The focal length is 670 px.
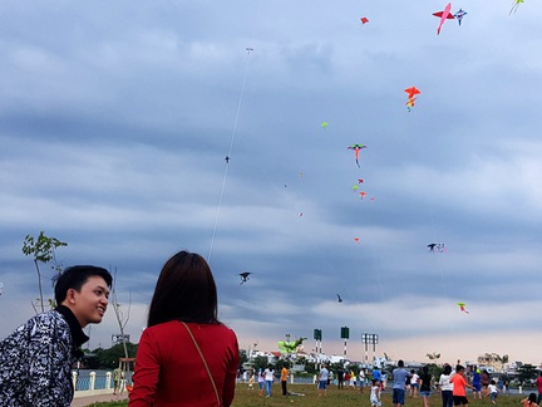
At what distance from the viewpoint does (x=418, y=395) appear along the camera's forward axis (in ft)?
128

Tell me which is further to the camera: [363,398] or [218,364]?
[363,398]

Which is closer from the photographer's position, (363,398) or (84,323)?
(84,323)

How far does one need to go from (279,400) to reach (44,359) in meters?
28.5

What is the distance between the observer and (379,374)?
1026 inches

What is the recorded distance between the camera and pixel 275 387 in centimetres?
4254

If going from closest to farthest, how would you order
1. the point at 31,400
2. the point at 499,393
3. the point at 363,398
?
the point at 31,400 < the point at 363,398 < the point at 499,393

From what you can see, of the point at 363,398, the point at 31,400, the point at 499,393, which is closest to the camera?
the point at 31,400

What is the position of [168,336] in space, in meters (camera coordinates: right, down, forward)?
(-0.45, 0.59, 2.98)

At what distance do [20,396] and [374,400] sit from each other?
21.5m

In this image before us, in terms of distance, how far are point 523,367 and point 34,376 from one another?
75.6m

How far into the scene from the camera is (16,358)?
2.73 metres

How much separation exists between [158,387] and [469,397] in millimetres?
37845

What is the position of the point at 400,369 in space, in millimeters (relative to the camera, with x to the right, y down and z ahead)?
(4169, 5356, 21333)

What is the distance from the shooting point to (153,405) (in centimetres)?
291

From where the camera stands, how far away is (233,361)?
3.15m

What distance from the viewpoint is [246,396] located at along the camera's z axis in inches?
1284

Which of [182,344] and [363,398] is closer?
[182,344]

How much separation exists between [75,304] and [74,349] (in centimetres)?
20

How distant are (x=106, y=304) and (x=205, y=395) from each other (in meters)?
0.65

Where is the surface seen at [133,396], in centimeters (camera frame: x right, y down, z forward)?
(-58, 82, 283)

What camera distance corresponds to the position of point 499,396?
39.3 m

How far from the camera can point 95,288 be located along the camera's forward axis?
10.2 feet
